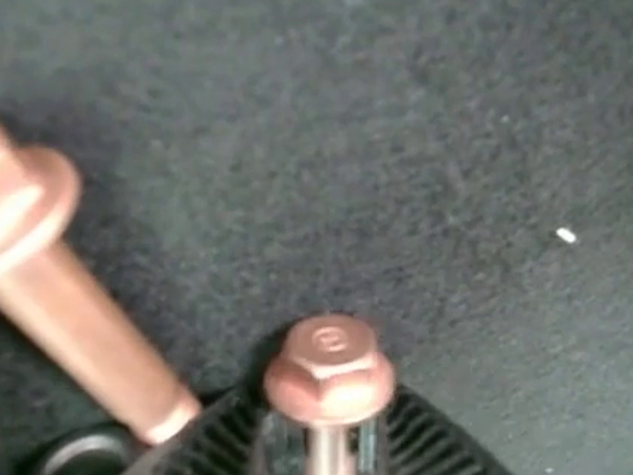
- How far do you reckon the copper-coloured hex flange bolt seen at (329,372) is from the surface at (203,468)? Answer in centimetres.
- 2.4 centimetres
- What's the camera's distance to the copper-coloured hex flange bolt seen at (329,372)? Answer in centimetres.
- 10.8 centimetres
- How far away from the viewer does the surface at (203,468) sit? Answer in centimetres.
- 9.8 centimetres
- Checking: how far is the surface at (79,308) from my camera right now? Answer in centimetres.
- 9.5 centimetres
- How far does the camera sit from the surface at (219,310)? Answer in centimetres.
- 11.6 centimetres
